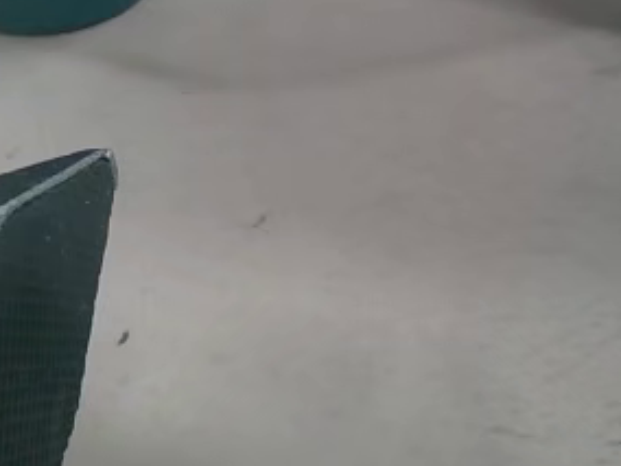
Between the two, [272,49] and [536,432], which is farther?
[272,49]

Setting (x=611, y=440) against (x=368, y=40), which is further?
(x=368, y=40)

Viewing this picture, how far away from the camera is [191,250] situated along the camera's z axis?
0.197m

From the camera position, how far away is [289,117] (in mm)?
223

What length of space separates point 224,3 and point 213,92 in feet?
0.127

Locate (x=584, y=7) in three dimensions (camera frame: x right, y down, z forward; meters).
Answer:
(0.082, -0.067, 0.249)

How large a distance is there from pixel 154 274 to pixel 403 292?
5.5cm

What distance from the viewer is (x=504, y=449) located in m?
0.167

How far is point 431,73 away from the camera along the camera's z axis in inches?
9.17

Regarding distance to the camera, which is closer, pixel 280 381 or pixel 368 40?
pixel 280 381

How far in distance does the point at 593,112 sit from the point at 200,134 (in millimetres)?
103

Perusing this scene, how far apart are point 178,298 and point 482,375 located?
65mm

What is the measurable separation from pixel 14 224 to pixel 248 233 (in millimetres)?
124

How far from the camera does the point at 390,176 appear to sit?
211 mm

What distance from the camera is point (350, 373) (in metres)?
0.177

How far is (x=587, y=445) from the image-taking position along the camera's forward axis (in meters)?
0.167

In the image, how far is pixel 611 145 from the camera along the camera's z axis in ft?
0.709

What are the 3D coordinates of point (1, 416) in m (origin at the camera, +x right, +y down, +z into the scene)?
(-0.025, 0.015, 0.073)

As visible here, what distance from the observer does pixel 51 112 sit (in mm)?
225

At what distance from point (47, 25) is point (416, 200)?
12.0 cm

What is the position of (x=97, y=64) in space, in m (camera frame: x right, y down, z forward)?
(-0.059, -0.047, 0.237)
